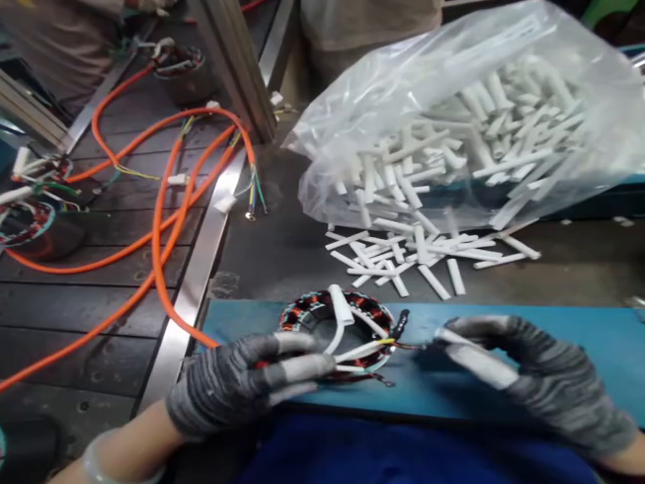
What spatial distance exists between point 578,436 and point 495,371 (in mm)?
63

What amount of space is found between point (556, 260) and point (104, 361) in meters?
0.626

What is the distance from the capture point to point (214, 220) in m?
0.518

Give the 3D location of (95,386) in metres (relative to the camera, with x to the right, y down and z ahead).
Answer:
(-0.311, 0.257, 0.349)

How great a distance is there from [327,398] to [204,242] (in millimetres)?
351

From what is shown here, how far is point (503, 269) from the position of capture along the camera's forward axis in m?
0.415

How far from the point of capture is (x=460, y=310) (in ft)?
1.241

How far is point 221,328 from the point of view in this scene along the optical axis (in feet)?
1.253

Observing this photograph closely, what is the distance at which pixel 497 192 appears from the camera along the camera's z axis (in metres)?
0.389

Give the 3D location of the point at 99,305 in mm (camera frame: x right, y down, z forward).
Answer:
(-357, 129, 438)

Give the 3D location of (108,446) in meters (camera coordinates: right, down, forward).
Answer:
(-0.190, 0.239, 0.216)

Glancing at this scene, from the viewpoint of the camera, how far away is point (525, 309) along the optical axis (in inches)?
14.88

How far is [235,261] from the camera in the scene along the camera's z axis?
455 millimetres

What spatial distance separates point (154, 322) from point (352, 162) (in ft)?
1.241

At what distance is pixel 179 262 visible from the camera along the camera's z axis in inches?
18.57

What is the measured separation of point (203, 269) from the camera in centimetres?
45.5
